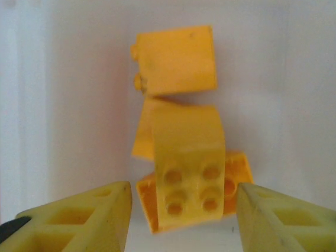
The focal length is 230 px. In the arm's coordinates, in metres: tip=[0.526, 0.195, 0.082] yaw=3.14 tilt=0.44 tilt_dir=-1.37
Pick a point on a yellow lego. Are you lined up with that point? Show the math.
Yellow lego: at (188, 169)
Where the gripper would land: (185, 185)
Offset right in the picture ≈ 0.001 m
Offset up in the picture ≈ 0.007 m
Picture right, in the arm's axes = (cos(yaw), sin(yaw)) = (cos(3.14), sin(3.14)) = (-1.000, 0.002)
Picture up, in the arm's axes = (-sin(yaw), cos(yaw)) = (-0.002, -1.000)
Move = offset right · picture right + offset up · picture up = 0.001 · (-1.000, 0.002) + 0.007 · (-0.002, -1.000) = (-0.001, -0.007) m
Target = tip + move = (0.526, 0.195) + (-0.001, -0.007) = (0.525, 0.188) m
Distance to move = √((-0.001)² + (-0.007)²) = 0.007 m
Lined up (within 0.02 m)? 0.007 < 0.02, so yes
